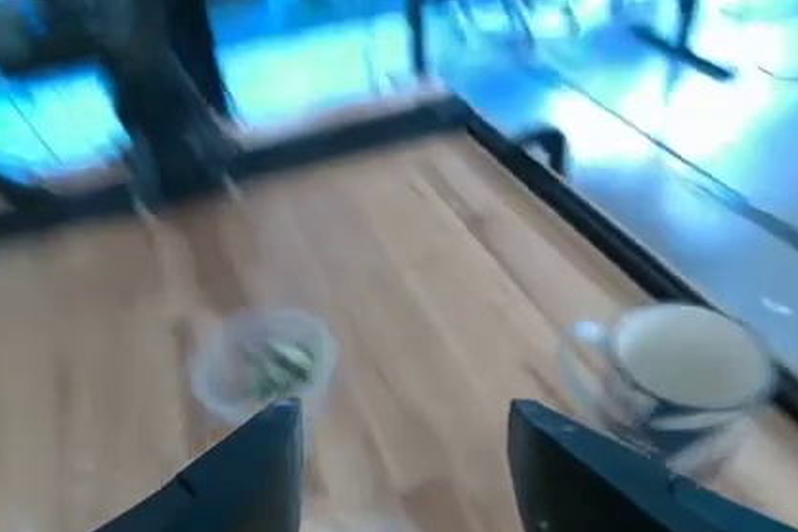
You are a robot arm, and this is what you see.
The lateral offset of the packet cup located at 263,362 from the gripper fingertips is seventy-nine millimetres left.
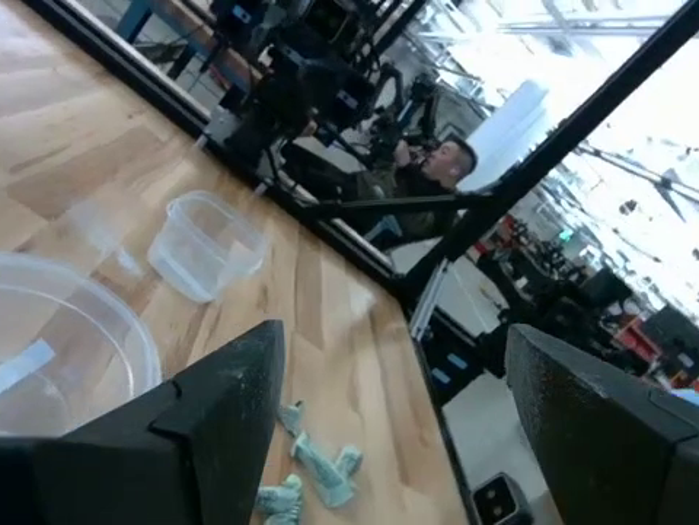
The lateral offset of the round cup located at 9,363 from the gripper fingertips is one hundred ninety-two millimetres left.
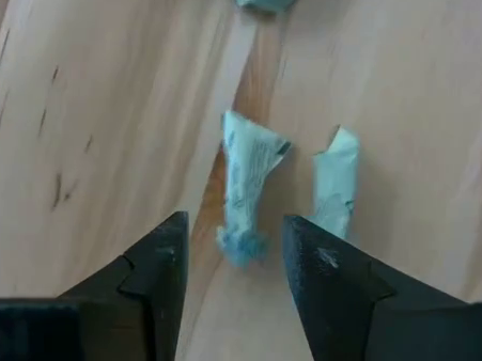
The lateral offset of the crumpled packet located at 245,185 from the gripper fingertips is two millimetres right.
